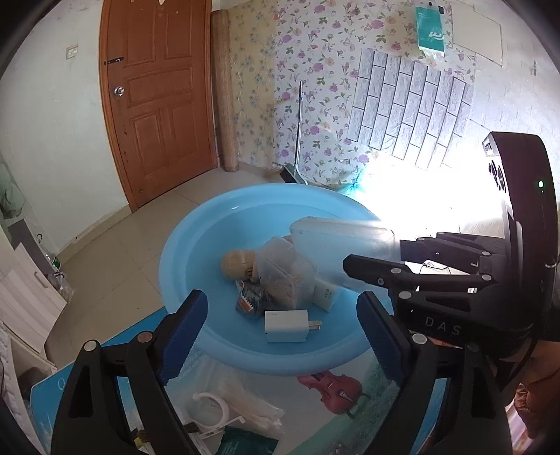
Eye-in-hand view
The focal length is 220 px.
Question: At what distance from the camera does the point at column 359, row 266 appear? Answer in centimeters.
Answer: 15.1 centimeters

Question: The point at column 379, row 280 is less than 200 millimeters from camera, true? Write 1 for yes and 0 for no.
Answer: 1

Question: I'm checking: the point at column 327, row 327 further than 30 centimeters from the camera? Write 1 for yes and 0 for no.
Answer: 0

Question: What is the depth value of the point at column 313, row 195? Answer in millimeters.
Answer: 298 millimeters

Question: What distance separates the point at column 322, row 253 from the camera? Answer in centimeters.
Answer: 19.1 centimeters

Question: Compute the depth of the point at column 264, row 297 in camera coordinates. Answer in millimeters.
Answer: 230 millimeters

